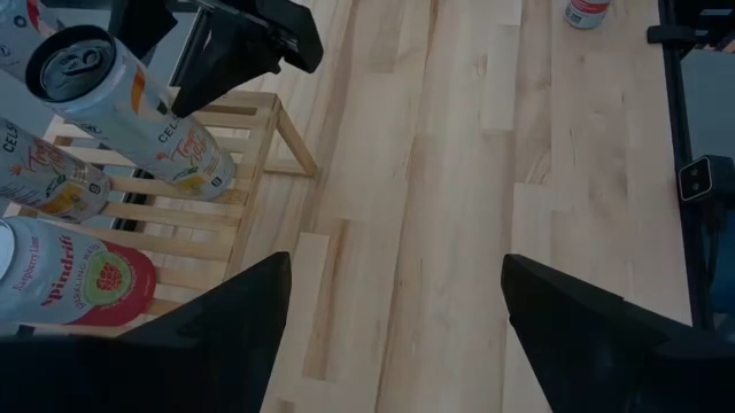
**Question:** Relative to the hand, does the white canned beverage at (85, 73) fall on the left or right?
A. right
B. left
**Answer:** B.

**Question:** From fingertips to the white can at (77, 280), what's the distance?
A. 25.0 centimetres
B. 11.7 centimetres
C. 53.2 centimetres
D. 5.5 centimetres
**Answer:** A.

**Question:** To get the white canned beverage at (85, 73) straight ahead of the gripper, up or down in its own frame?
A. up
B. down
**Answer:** A.

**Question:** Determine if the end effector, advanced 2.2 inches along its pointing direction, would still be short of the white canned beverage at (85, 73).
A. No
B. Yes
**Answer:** B.

